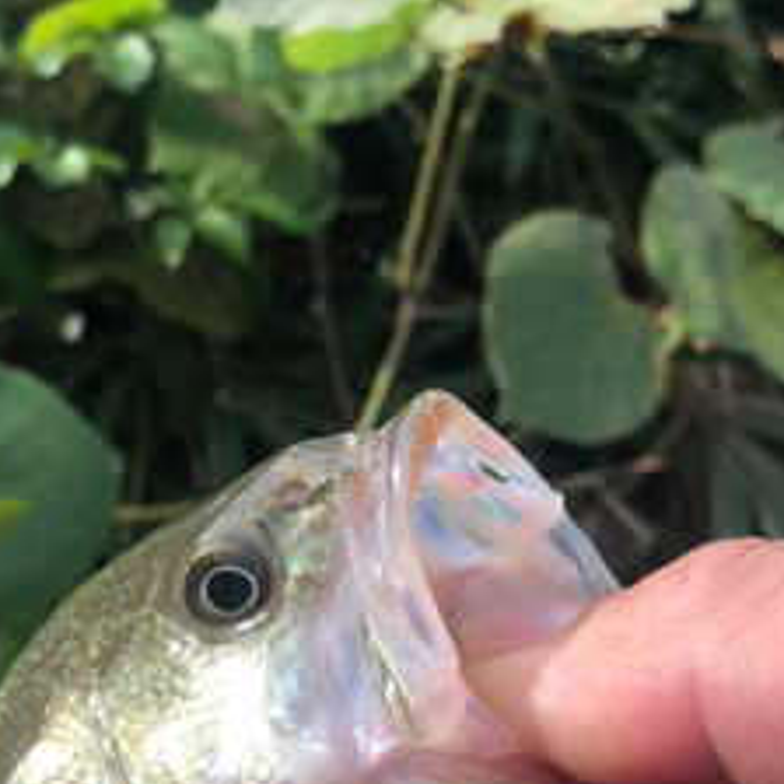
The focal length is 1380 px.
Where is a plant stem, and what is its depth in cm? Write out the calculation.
Location: (432, 229)
Edges: (365, 432), (488, 61)
Size in the image = √((488 − 365)² + (432 − 61)²) = 391 px
Real size ≈ 9.0 cm
Depth = focal length × real size ÷ size in the image = 1380 × 9.0 ÷ 391 = 31.8 cm
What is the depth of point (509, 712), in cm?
15.9
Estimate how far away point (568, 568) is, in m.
0.166
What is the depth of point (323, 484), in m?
0.158
